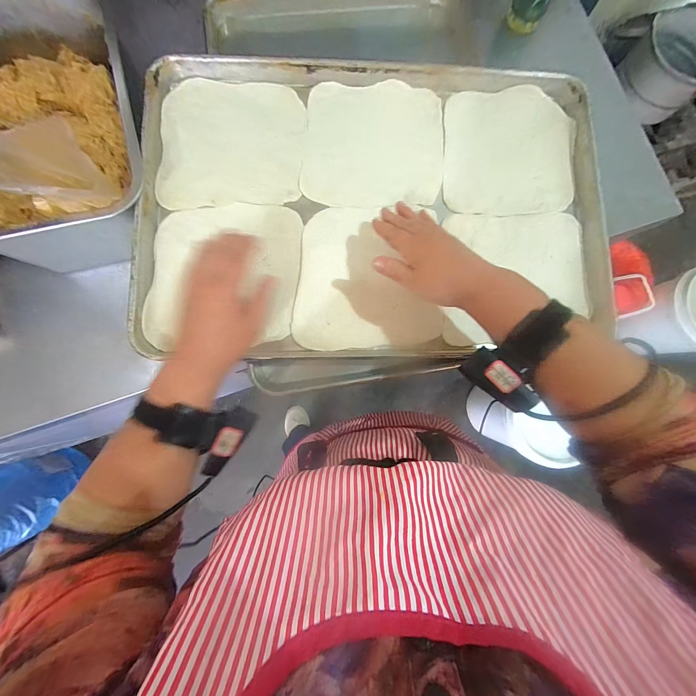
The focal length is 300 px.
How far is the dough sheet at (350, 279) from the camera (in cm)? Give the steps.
Edge pixels: (292, 321), (443, 321)
Actual span ≈ 20.4 cm
Span in pixels = 443 - 292 = 151 px
Distance = focal length · actual span / span in pixels = 300 · 20.4 / 151 = 40.5 cm
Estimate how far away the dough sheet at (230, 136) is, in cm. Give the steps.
Edge pixels: (161, 143), (304, 143)
Actual span ≈ 19.6 cm
Span in pixels = 304 - 161 = 143 px
Distance = focal length · actual span / span in pixels = 300 · 19.6 / 143 = 41.1 cm
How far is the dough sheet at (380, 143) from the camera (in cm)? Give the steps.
Edge pixels: (304, 145), (443, 145)
Actual span ≈ 19.4 cm
Span in pixels = 443 - 304 = 139 px
Distance = focal length · actual span / span in pixels = 300 · 19.4 / 139 = 41.9 cm
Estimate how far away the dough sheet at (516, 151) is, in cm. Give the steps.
Edge pixels: (443, 151), (572, 151)
Actual span ≈ 18.3 cm
Span in pixels = 572 - 443 = 129 px
Distance = focal length · actual span / span in pixels = 300 · 18.3 / 129 = 42.6 cm
